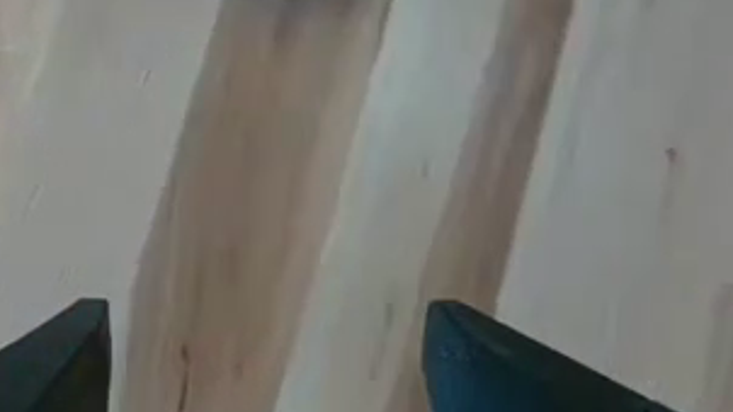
the surface at column 459, row 32 depth from viewpoint (metres)	0.212
the surface at column 731, row 207 depth estimate (metres)	0.209
Distance (the surface at column 459, row 32, the surface at column 605, row 345) (metres)	0.086
depth reading for the surface at column 581, row 39 (metres)	0.213
estimated depth of the surface at column 202, row 250 (metres)	0.202
estimated depth of the surface at column 396, row 376 (metres)	0.200
